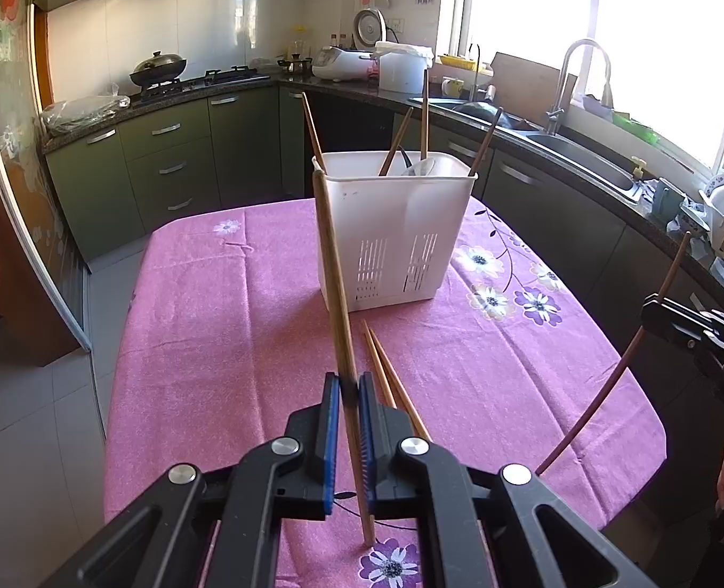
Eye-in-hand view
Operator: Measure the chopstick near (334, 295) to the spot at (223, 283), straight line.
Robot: roughly 0.293 m
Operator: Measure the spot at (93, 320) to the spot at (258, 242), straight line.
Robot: roughly 1.331 m
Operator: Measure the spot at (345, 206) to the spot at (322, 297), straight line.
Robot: roughly 0.136 m
